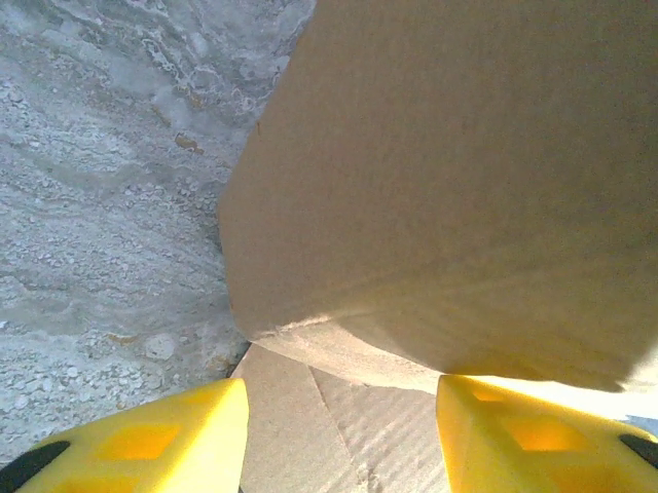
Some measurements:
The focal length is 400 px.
- Which of pixel (57, 368) and pixel (574, 439) is at the greater distance from the camera?
- pixel (57, 368)
- Need depth of pixel (143, 324) from the camera. Measure in millimeters.
- 153 millimetres
- Along the viewing direction, how far away is pixel (406, 422) (millimeters)?
- 211 millimetres
- Find the depth of pixel (503, 401). Measure in millimeters.
- 75 millimetres
- How far into the scene is pixel (494, 455), counting from the camera (millimeters)?
- 61 millimetres
- distance camera pixel (36, 122)
Measure in millimeters.
- 141 millimetres
